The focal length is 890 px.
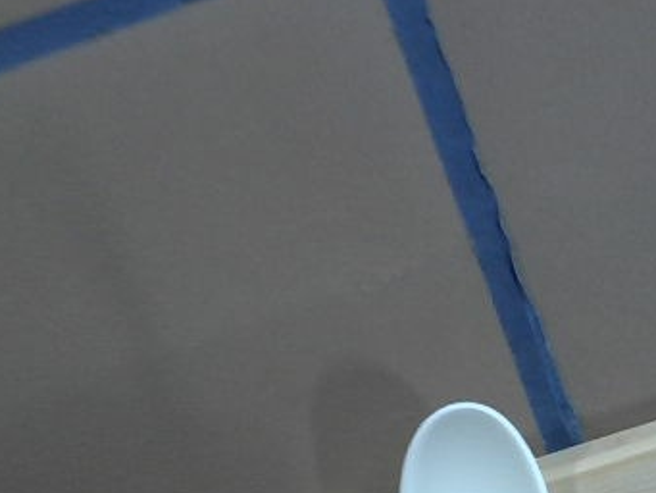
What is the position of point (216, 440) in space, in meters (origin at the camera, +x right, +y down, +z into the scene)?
(-0.028, 0.048, 0.221)

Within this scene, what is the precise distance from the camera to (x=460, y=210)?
0.22 meters

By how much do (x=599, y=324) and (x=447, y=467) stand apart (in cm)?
5.6

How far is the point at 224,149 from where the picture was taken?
0.734 ft

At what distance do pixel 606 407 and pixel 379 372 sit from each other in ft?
0.19

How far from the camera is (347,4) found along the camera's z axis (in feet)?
0.74

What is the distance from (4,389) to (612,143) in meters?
0.16

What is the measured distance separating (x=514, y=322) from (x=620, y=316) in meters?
0.03

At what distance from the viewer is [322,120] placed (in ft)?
0.73

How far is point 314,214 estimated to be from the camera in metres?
0.22

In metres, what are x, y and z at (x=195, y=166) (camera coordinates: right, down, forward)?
(-0.032, -0.019, 0.224)

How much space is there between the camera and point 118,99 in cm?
22.5

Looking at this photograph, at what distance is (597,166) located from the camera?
22.1 cm

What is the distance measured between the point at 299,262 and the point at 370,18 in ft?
0.20

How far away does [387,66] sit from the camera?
0.734ft

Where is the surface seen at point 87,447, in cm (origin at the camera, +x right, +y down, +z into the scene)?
(-5.9, 5.0, 22.2)

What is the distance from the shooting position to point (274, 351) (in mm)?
221

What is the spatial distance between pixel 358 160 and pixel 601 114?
0.06 metres
